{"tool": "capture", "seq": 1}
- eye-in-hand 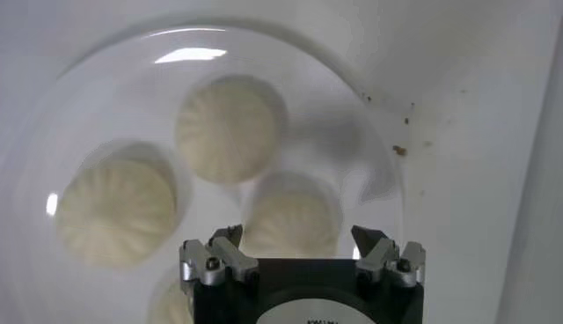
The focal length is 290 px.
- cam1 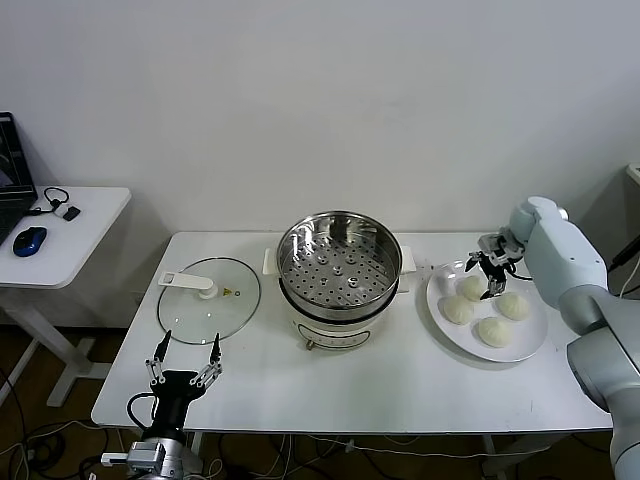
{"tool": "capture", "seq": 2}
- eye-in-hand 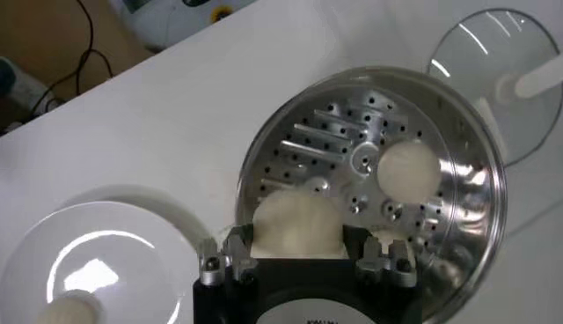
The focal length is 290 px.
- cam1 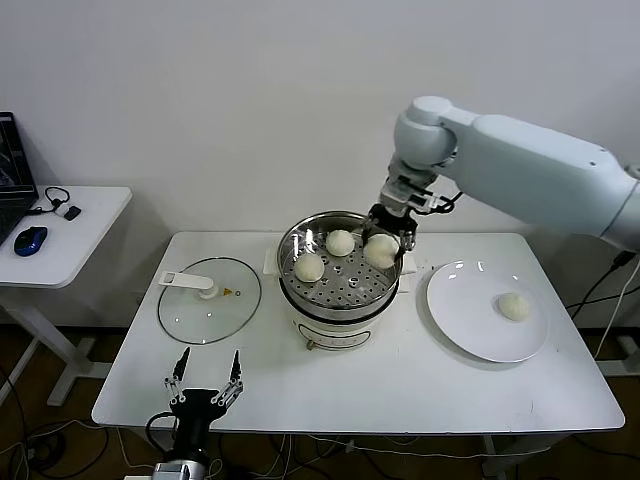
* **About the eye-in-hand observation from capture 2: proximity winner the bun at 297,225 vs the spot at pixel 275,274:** spot at pixel 275,274
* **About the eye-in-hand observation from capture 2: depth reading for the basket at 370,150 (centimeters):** 36.6
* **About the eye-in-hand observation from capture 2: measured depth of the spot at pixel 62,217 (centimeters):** 44.1
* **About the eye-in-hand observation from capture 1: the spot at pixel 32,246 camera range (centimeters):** 21.7
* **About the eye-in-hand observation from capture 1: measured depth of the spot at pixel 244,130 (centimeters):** 23.9
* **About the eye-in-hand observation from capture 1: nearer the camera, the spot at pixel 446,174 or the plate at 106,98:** plate at 106,98
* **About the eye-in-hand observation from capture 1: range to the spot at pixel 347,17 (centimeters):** 26.7
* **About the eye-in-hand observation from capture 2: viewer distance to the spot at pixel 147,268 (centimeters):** 47.8
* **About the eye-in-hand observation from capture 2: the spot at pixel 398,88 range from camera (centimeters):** 33.8
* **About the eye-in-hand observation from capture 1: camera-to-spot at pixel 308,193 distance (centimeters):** 25.9
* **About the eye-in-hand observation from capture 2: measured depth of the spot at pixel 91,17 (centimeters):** 107.3
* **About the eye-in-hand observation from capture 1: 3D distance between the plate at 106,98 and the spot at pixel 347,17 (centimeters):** 21.6
